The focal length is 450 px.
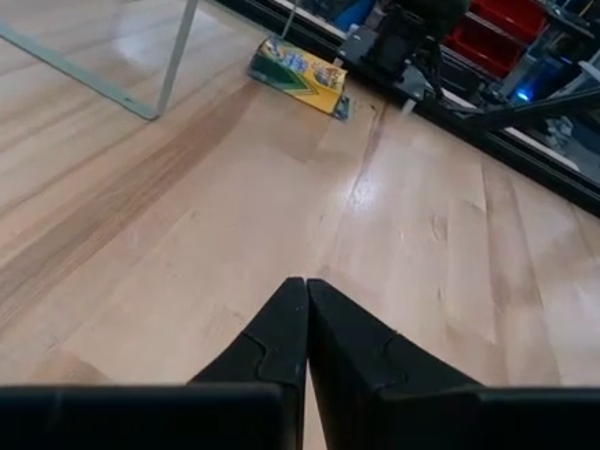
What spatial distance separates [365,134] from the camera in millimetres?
482

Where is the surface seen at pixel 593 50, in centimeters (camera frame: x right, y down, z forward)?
(203.1, -121.3, 322.5)

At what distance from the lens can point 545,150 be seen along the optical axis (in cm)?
68.9

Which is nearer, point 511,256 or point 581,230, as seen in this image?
point 511,256

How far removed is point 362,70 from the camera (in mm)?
585

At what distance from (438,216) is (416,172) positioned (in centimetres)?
6.8

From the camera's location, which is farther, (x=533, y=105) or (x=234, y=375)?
(x=533, y=105)

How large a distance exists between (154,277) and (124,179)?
0.078 meters

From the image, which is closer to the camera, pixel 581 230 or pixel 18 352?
pixel 18 352

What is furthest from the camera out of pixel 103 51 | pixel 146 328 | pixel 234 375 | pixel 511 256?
pixel 511 256

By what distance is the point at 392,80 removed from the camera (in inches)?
23.04

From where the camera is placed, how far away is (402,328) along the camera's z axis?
287mm

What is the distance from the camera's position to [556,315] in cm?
38.3

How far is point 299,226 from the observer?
0.316 metres

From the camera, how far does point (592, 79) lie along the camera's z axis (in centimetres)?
275.5

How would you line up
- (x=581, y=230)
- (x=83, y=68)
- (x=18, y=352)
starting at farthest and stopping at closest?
1. (x=581, y=230)
2. (x=83, y=68)
3. (x=18, y=352)

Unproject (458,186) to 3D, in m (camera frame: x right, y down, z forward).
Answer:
(0.168, -0.041, 0.487)

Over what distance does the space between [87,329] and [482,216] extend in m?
0.387

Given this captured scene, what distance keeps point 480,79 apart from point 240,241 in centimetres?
375.8

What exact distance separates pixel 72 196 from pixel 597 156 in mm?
3243

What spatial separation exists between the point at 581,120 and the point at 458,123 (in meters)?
2.700

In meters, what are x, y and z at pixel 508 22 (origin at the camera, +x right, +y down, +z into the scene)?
(1.602, -1.563, 3.545)

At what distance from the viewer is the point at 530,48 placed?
11.273 ft
